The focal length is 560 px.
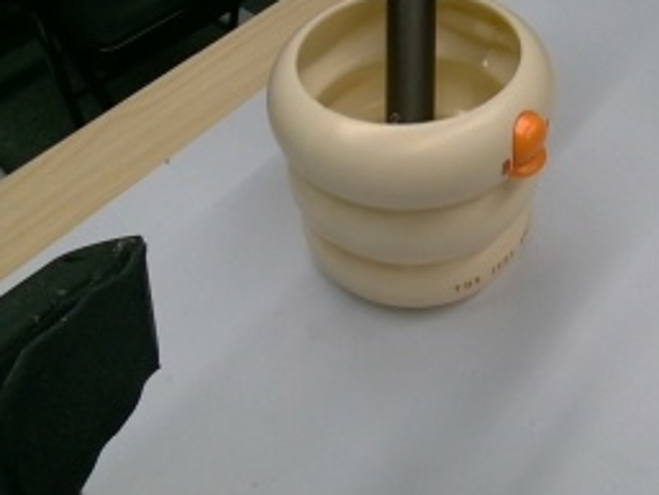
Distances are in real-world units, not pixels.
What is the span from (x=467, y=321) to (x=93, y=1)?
904 mm

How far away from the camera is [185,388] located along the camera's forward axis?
23.8 cm

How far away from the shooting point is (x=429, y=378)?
0.222 m

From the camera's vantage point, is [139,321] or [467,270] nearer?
[139,321]

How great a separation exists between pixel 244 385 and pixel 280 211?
94 mm

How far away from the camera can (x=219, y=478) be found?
0.213 meters

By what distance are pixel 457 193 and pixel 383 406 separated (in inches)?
3.65

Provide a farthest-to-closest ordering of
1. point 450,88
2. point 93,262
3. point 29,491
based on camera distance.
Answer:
point 450,88
point 93,262
point 29,491

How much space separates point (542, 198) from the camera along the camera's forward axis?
268 mm

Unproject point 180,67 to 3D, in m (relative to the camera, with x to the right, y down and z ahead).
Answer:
(-0.106, -0.130, 0.418)

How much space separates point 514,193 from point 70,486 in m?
0.164

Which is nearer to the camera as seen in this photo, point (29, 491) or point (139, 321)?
point (29, 491)

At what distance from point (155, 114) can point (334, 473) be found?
10.97 inches

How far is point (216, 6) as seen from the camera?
950mm

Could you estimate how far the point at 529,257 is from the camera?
0.249 m

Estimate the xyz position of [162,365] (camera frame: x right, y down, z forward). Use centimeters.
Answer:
(-7.0, 5.1, 24.5)

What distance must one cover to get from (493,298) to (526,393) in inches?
1.77

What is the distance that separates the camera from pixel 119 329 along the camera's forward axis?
84 millimetres

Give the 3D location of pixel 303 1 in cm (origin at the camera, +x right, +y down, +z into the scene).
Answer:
(-1.9, -19.7, 45.2)

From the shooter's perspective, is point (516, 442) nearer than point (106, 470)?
Yes

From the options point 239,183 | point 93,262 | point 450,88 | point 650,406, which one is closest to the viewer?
point 93,262

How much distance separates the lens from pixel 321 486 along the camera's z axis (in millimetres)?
204

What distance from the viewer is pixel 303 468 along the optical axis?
210 mm
